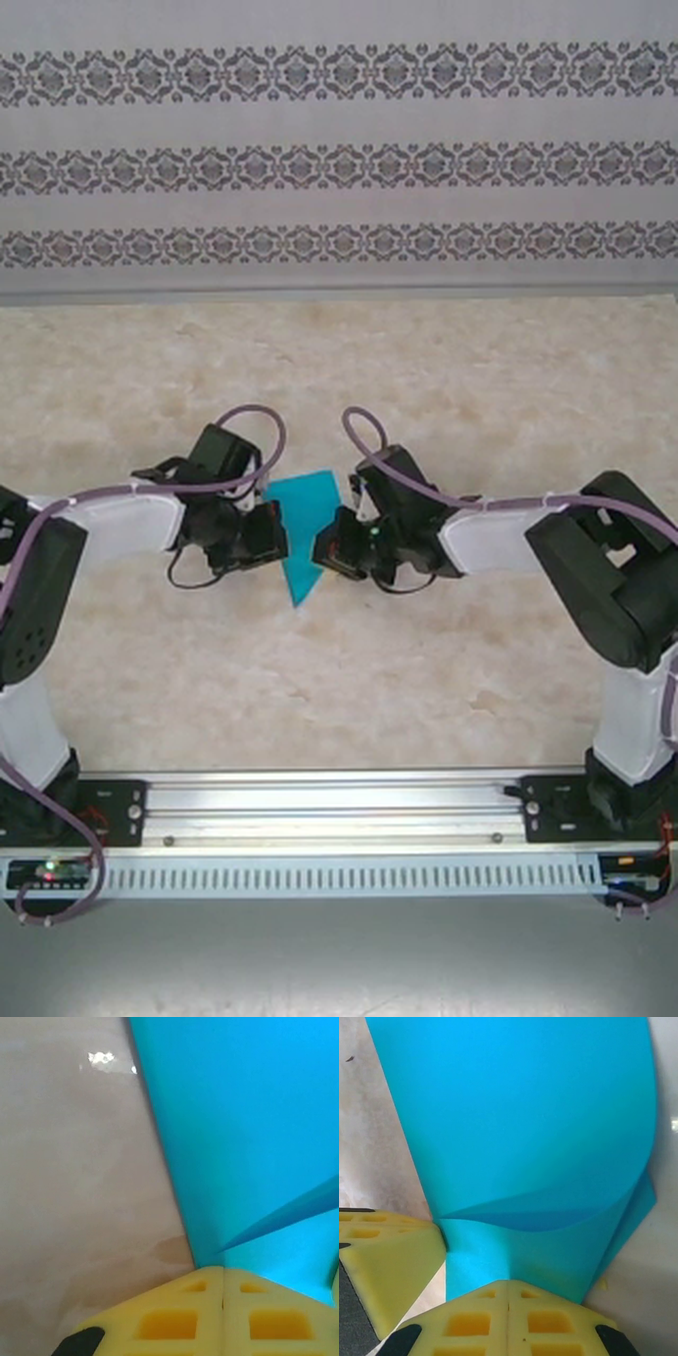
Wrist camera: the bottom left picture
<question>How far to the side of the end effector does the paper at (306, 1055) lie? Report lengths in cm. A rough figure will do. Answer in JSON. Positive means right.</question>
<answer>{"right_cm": 2}</answer>
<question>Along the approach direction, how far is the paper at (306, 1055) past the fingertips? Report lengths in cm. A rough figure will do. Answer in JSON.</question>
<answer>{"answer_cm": 2}</answer>
